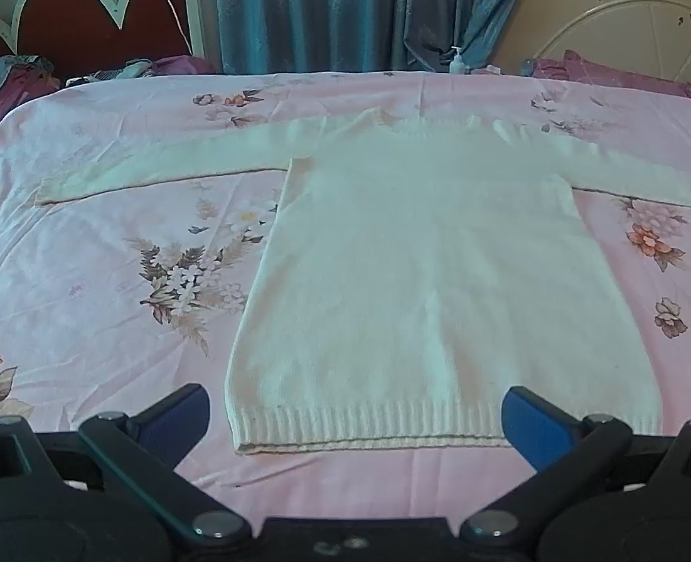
> In terms of distance from the camera, does pixel 211,458 exceed pixel 221,378? (yes/no)
no
> What's the camera's distance to the pink floral bed sheet at 55,255?
around 48.3 centimeters
> What's the depth of the small bottle at 458,61 in this frame?
around 165.0 centimeters
> Work out how far the cream knitted sweater at 432,255 is from the camera's viewpoint.
around 46.9 centimeters
> depth of pixel 361,66
around 181.6 centimeters
> Tell me how far into the scene pixel 192,558 sits, measured from the camera.
around 5.4 centimeters
